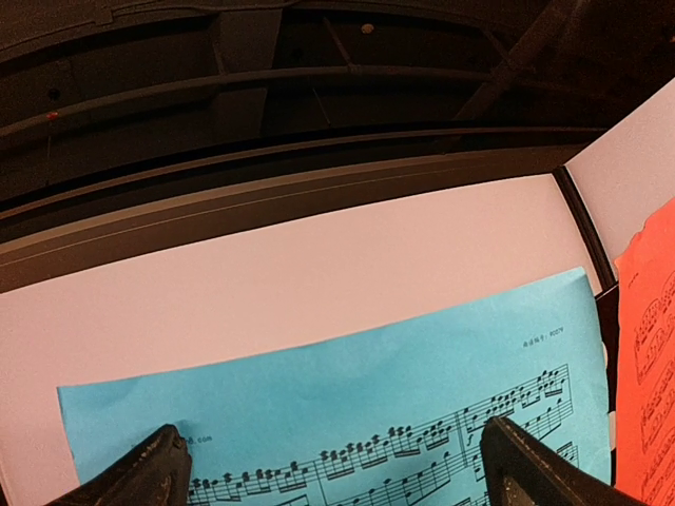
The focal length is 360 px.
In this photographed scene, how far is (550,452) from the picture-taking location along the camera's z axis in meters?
0.07

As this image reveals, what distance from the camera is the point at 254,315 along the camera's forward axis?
0.45 meters

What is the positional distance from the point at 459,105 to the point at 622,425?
11.424ft

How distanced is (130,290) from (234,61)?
1920 millimetres

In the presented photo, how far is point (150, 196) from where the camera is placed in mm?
2118

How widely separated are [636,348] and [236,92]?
2.50 metres

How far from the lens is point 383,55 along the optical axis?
2513 millimetres

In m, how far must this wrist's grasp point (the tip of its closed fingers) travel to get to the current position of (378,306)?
0.42

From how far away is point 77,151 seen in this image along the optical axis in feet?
7.19

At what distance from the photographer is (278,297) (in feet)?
1.54

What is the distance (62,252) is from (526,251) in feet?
7.99

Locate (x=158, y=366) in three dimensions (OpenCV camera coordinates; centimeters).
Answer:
(-20.9, 13.7, 39.7)

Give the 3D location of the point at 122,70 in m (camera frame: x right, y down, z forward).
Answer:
(-1.521, -1.364, 2.138)

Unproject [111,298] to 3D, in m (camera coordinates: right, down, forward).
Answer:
(-0.278, 0.057, 0.405)

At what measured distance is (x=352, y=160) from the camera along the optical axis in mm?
2735

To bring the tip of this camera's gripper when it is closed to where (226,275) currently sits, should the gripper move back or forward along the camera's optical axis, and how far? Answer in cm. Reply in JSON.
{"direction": "forward", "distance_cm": 36.6}

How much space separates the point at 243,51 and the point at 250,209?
1.02 meters

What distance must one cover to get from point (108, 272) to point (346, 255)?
13.00 inches

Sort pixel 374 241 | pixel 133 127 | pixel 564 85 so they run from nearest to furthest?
pixel 374 241
pixel 133 127
pixel 564 85

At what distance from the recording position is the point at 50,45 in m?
1.34

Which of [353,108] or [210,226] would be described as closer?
[210,226]

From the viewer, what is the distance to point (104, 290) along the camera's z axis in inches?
15.93

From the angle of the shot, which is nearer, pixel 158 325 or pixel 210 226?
pixel 158 325

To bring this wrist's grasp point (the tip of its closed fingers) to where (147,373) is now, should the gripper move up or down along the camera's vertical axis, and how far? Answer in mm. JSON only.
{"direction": "down", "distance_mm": 92}

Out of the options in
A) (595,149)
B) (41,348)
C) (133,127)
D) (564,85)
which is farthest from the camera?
(564,85)

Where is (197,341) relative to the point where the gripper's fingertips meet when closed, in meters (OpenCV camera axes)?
(-0.165, 0.053, 0.329)

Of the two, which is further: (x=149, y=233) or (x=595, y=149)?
(x=149, y=233)
